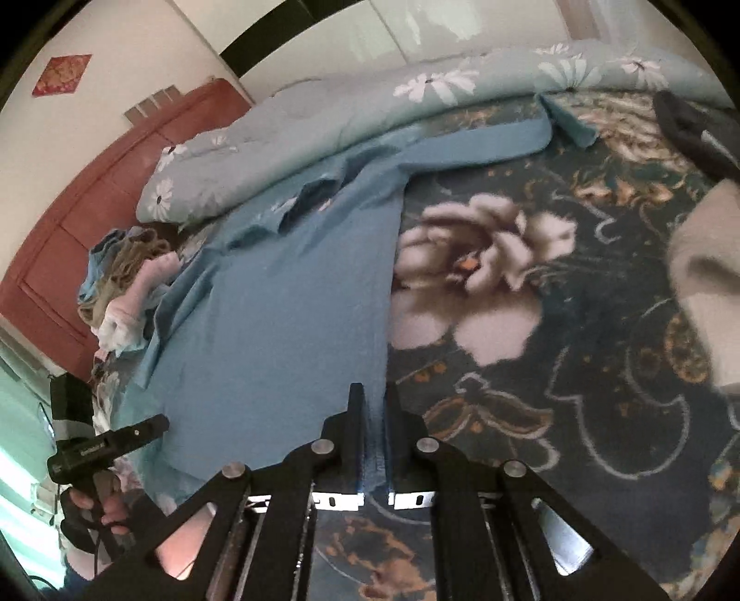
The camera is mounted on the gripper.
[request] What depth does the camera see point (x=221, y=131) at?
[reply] About 91.2 cm.
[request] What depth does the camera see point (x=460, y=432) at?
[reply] About 12.4 cm.
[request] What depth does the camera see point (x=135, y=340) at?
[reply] About 44.5 cm.
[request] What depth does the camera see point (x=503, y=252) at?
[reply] About 17.4 cm.
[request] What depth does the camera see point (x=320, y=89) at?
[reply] About 107.9 cm.
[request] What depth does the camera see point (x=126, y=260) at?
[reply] About 42.0 cm.
